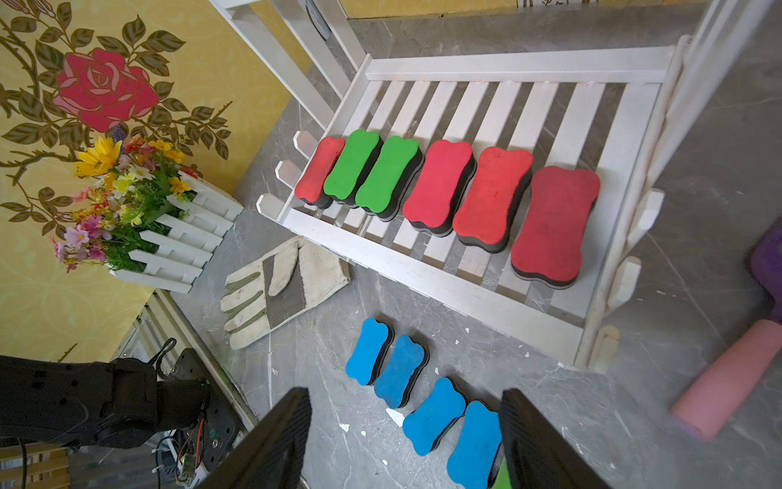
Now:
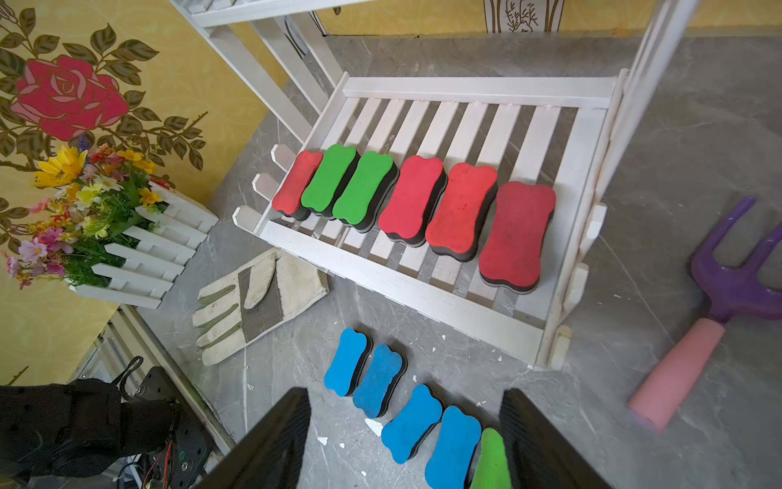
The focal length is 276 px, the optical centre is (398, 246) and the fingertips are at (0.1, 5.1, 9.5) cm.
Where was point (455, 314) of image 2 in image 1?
[483, 308]
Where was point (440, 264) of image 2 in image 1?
[467, 255]
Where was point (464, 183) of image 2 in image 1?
[495, 168]
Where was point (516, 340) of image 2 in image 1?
[551, 338]
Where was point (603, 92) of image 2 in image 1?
[658, 64]
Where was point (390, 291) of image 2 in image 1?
[414, 282]
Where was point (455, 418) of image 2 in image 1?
[479, 413]
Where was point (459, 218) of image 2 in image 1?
[489, 206]
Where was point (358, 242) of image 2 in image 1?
[381, 231]
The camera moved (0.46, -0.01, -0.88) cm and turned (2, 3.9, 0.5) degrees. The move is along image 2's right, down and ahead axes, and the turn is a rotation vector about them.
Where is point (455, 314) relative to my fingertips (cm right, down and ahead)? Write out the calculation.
In image 1: (483, 308)
Lens distortion: small
With the camera's turn undone = (483, 308) rotated by (-2, -3.9, -0.5) degrees = (464, 316)
Disparity in x = 464 - 455 = 9 px, too small to triangulate
Estimated depth ≈ 19.1 cm
Right of the camera ≈ 3.9 cm
Down from the camera ≈ 4.4 cm
From the fingertips = (right, down, depth) - fingertips = (3.9, 4.4, 19.1) - (0.1, 5.1, 9.5) = (3.8, -0.7, 9.6) cm
Between the fingers? no
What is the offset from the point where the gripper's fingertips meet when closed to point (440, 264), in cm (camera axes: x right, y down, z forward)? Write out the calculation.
In image 1: (467, 255)
Lens distortion: small
With the camera's turn undone = (467, 255) rotated by (-2, -3.9, -0.5) degrees = (448, 264)
Disparity in x = 448 - 440 = 8 px, too small to triangulate
Estimated depth ≈ 21.9 cm
Right of the camera = (x - centre x) × depth / focal length = (440 - 398) × 21.9 / 276 = 3.3 cm
Down from the camera = (y - centre y) × depth / focal length = (264 - 246) × 21.9 / 276 = 1.4 cm
From the fingertips = (right, down, depth) - fingertips = (3.3, 1.4, 21.9) - (0.1, 5.1, 9.5) = (3.2, -3.7, 12.4) cm
Between the fingers? no
